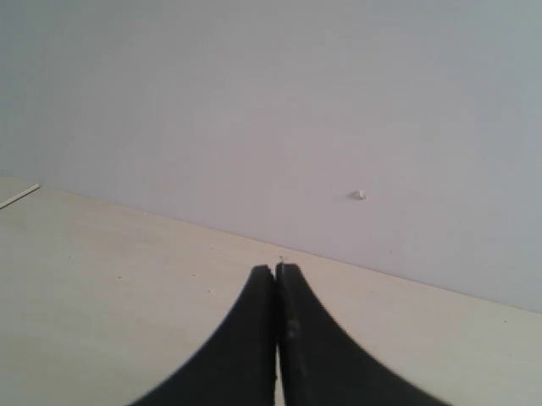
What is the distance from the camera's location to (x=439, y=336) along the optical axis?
23.18 inches

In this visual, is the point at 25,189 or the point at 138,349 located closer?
the point at 138,349

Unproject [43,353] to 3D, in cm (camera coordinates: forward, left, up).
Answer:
(40.0, 21.4, -16.1)

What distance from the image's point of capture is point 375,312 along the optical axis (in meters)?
0.606

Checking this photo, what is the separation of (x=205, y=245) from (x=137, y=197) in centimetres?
15.0

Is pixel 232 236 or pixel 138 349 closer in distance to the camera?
pixel 138 349

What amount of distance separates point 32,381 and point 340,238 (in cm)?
47.4

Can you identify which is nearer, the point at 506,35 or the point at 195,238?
the point at 506,35

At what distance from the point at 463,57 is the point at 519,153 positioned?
16.6cm

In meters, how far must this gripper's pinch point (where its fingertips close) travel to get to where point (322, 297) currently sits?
0.514

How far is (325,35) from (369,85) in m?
0.093

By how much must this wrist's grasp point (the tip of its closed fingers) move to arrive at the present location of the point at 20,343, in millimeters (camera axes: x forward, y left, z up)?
(284, 240, -122)

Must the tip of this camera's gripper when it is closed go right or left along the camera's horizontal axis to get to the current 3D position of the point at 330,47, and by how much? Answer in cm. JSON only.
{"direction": "right", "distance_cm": 8.1}

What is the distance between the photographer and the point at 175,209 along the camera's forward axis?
2.359ft

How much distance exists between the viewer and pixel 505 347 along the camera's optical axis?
0.603 m

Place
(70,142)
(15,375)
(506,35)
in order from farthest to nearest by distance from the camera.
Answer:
(70,142), (506,35), (15,375)

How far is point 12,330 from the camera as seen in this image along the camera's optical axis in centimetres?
41.7

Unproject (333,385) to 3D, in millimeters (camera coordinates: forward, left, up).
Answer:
(62, -9, -30)

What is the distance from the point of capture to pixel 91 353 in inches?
16.30

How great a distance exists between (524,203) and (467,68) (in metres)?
0.231

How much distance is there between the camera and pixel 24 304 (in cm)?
45.6

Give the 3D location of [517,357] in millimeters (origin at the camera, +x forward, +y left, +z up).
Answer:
(587, -346, -242)

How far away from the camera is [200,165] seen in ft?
2.212

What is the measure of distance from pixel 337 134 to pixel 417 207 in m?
0.175

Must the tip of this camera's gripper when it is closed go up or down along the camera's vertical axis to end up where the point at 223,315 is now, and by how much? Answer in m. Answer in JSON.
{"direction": "down", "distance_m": 0.132}

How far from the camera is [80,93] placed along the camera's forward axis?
0.645m

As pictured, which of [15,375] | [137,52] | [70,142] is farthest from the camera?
[70,142]
